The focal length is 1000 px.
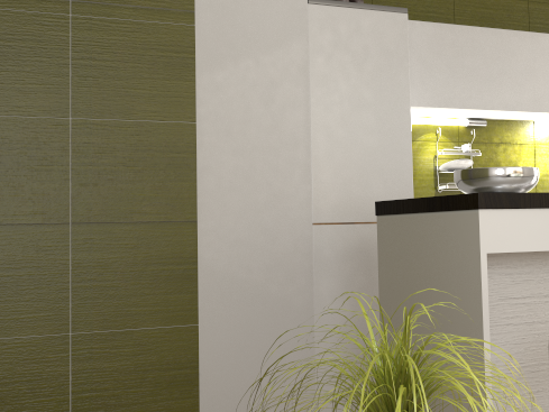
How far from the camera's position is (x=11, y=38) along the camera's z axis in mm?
3914

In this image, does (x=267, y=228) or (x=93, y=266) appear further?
(x=267, y=228)

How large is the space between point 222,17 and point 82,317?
138cm

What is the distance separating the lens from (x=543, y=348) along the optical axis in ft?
11.5

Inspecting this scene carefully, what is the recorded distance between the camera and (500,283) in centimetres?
344

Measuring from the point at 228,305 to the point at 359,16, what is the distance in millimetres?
1458

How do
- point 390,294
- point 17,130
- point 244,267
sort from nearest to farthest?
point 390,294 < point 17,130 < point 244,267

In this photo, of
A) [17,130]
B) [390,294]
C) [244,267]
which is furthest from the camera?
[244,267]

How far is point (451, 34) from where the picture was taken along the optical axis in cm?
494

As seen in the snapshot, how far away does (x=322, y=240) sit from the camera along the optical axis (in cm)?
444

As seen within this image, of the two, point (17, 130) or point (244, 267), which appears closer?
point (17, 130)

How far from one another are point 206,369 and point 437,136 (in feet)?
6.20

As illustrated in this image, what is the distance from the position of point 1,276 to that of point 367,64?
186 centimetres

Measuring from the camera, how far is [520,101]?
510cm

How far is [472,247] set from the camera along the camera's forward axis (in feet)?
10.5

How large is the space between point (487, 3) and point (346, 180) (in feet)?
5.36

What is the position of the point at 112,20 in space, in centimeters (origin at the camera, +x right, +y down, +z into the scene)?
(-65, -75, 408)

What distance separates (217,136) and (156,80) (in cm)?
35

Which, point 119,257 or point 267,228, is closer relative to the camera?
point 119,257

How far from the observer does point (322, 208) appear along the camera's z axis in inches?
175

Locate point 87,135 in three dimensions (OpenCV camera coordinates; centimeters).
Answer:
(-74, -28, 402)

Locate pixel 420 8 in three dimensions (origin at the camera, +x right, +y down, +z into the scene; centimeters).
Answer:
(78, -106, 526)

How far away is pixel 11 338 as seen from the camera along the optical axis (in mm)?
3879
